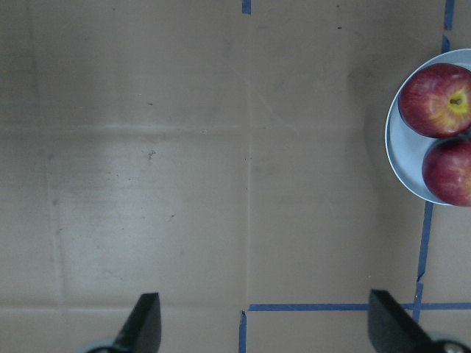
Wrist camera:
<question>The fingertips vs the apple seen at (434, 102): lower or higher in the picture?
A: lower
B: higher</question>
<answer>A</answer>
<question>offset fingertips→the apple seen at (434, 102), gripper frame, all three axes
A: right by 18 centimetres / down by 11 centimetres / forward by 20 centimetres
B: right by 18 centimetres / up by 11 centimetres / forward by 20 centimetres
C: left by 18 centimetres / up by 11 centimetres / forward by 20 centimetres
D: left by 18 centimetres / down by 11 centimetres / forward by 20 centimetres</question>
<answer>B</answer>
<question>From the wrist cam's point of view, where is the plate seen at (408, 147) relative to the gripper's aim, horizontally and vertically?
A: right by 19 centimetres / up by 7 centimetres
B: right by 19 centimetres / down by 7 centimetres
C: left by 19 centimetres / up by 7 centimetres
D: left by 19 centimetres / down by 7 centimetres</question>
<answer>A</answer>
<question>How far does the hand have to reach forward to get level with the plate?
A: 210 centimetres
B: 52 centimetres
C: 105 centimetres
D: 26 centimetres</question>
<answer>D</answer>
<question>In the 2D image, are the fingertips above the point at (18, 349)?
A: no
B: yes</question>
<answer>B</answer>
